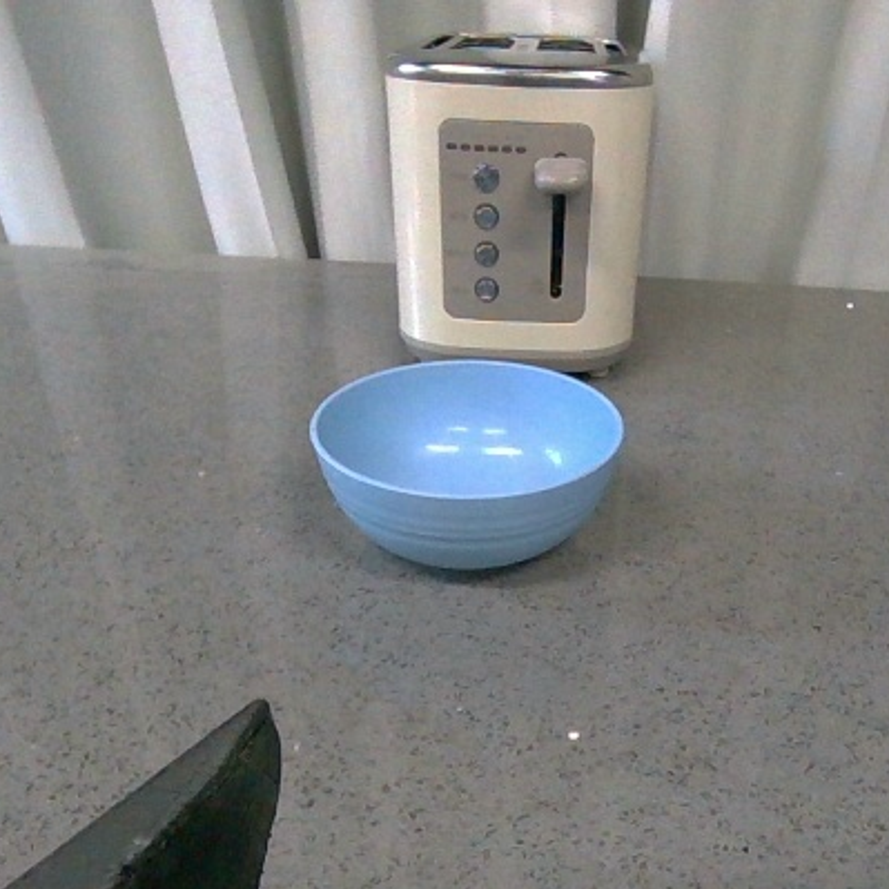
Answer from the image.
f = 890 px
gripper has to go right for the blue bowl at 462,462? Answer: no
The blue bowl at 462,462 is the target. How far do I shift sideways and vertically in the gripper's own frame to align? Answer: The gripper should go 5.5 centimeters left and 11.3 centimeters down.
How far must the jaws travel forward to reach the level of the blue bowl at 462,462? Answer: 32.3 centimeters from the fingertips.
